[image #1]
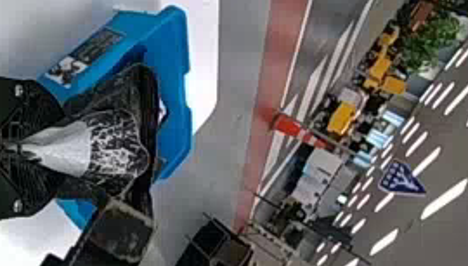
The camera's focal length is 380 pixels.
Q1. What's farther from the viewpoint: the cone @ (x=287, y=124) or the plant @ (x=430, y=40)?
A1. The plant

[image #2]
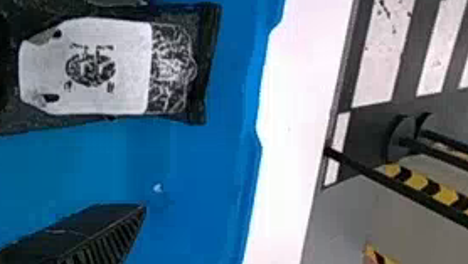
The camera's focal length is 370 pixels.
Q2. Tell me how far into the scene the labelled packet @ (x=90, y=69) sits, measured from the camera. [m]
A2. 0.20 m

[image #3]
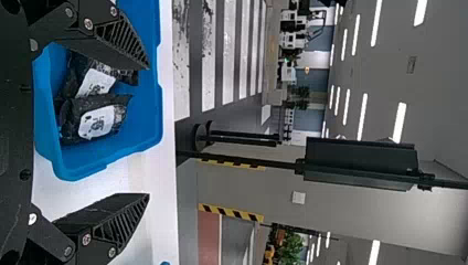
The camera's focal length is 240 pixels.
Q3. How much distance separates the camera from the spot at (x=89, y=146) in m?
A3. 0.39 m

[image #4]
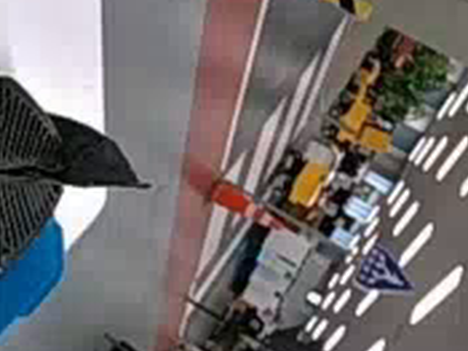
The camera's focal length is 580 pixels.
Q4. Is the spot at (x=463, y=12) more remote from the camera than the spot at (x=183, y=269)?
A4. No

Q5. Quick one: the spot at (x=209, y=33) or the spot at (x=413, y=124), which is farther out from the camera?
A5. The spot at (x=413, y=124)

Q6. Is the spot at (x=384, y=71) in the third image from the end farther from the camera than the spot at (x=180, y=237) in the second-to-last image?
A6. No

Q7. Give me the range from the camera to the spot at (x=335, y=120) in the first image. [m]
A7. 8.86 m

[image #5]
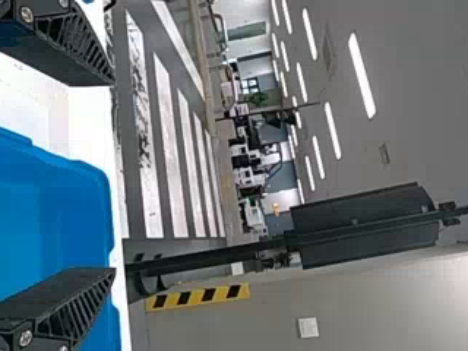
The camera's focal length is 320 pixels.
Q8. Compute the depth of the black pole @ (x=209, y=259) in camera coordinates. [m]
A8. 1.67 m

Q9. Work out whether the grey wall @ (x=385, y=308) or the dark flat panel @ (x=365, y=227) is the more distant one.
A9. The grey wall

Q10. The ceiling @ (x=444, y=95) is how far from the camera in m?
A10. 2.81 m

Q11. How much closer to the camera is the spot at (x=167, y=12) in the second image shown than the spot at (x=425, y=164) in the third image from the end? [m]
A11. 2.47 m

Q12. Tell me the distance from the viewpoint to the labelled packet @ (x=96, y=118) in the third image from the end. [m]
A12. 0.38 m

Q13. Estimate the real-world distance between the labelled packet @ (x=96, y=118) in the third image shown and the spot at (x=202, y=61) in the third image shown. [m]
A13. 2.42 m

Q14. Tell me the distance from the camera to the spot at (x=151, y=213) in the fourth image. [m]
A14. 4.13 m

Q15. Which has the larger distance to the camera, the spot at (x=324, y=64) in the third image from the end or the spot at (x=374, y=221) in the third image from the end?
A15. The spot at (x=324, y=64) in the third image from the end

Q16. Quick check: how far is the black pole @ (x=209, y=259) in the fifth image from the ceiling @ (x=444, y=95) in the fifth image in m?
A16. 2.57 m

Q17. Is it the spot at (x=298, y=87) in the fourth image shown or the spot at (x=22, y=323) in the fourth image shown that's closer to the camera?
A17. The spot at (x=22, y=323) in the fourth image shown

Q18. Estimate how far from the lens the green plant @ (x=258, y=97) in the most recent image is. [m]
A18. 7.15 m

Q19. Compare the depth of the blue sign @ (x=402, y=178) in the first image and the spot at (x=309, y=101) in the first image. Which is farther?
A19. The spot at (x=309, y=101) in the first image

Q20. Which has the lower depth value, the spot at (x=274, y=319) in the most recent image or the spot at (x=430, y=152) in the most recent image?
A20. The spot at (x=274, y=319) in the most recent image

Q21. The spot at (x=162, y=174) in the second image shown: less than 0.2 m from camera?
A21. No

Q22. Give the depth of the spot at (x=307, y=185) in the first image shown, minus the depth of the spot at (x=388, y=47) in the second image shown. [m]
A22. 7.74 m

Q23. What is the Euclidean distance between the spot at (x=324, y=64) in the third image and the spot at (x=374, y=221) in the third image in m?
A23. 9.91 m

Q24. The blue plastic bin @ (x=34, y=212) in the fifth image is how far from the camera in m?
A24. 0.43 m

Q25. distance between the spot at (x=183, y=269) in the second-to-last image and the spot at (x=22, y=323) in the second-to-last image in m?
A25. 3.10 m

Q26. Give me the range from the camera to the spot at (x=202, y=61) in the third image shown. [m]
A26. 2.67 m

